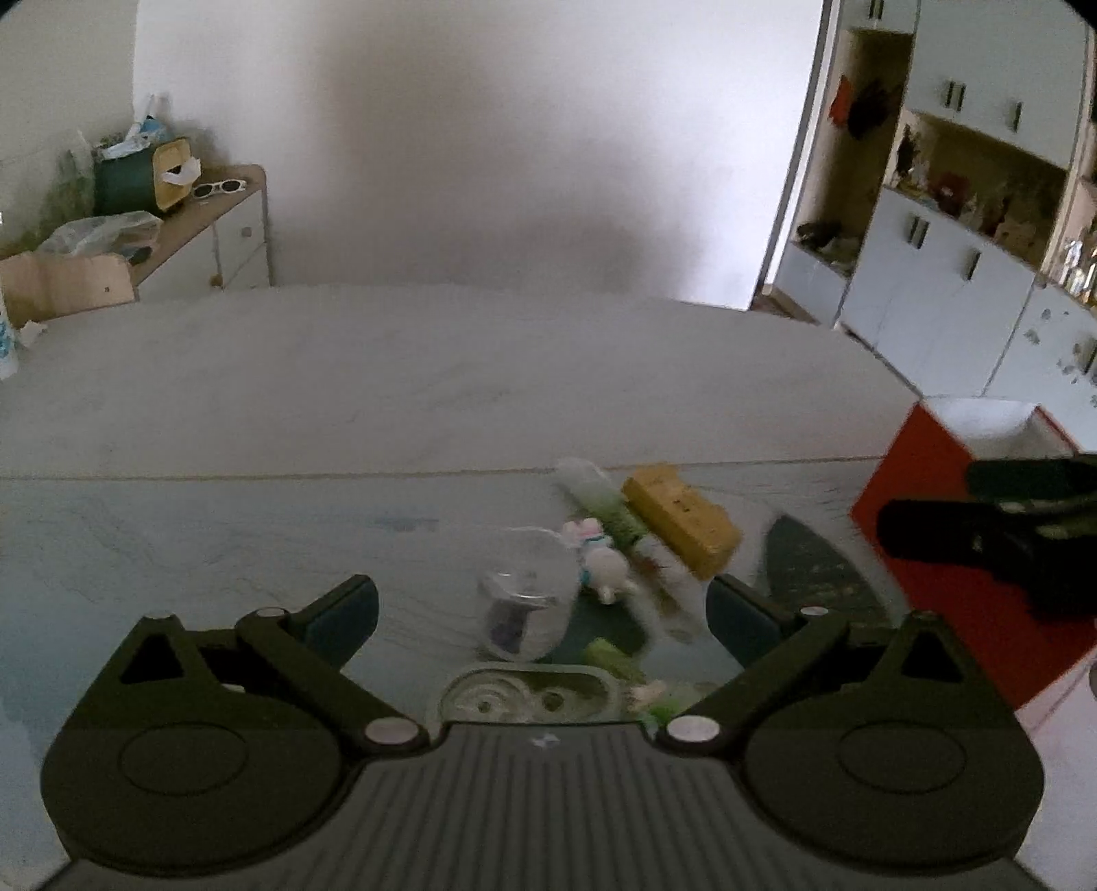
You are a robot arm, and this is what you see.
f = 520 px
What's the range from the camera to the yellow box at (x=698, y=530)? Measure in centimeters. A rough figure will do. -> 26 cm
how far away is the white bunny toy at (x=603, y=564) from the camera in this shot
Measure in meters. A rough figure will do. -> 0.25 m
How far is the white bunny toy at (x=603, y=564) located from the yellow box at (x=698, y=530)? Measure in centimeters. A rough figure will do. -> 5 cm
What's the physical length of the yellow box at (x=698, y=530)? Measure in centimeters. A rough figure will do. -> 7 cm
